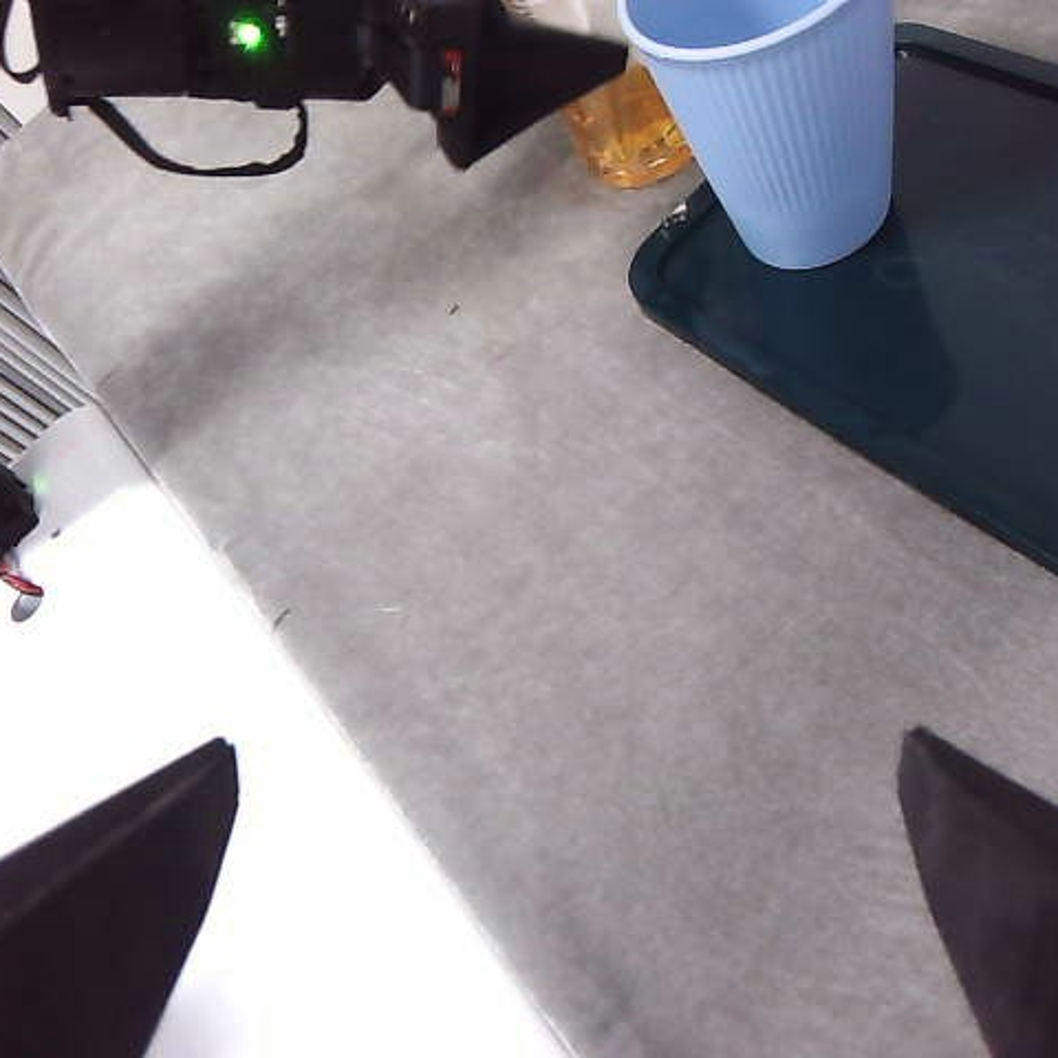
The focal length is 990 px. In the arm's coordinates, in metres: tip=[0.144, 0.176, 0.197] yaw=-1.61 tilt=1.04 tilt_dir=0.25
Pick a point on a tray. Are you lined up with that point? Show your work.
Tray: pixel (975, 351)
Where the gripper would land, going straight down: (863, 1000)
Gap right in the picture ≈ 0.069 m
Gap up in the picture ≈ 0.191 m
Picture right, in the arm's axes = (cos(yaw), sin(yaw)) = (cos(-1.61), sin(-1.61)) = (-0.039, -0.999)
Picture up, in the arm's axes = (-sin(yaw), cos(yaw)) = (0.999, -0.039)
Move = gap right × picture right + gap up × picture up = 0.069 × (-0.039, -0.999) + 0.191 × (0.999, -0.039) = (0.188, -0.076) m
Goal = tip + move = (0.144, 0.176) + (0.188, -0.076) = (0.332, 0.100) m
Distance to move = √(0.188² + (-0.076)²) = 0.203 m
Lined up (within 0.02 m)? 0.203 ≥ 0.02, so no
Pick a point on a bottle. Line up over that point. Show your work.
Bottle: pixel (631, 144)
Where the gripper would land, going straight down: (863, 1000)
Gap right in the picture ≈ -0.038 m
Gap up in the picture ≈ 0.330 m
Picture right, in the arm's axes = (cos(yaw), sin(yaw)) = (cos(-1.61), sin(-1.61)) = (-0.039, -0.999)
Picture up, in the arm's axes = (-sin(yaw), cos(yaw)) = (0.999, -0.039)
Move = gap right × picture right + gap up × picture up = -0.038 × (-0.039, -0.999) + 0.330 × (0.999, -0.039) = (0.331, 0.025) m
Goal = tip + move = (0.144, 0.176) + (0.331, 0.025) = (0.475, 0.201) m
Distance to move = √(0.331² + 0.025²) = 0.332 m
Already lined up (within 0.02 m)? 0.332 ≥ 0.02, so no
